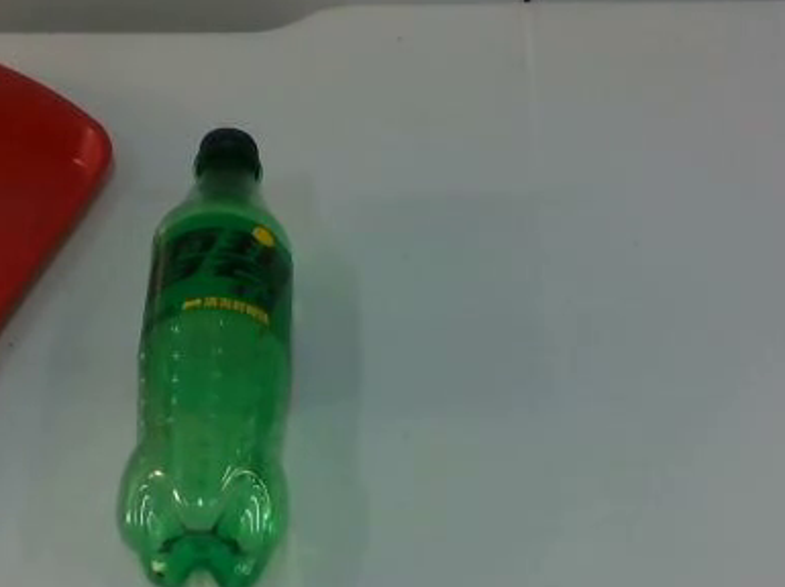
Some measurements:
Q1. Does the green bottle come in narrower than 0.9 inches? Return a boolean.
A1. false

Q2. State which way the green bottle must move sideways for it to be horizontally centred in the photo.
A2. right

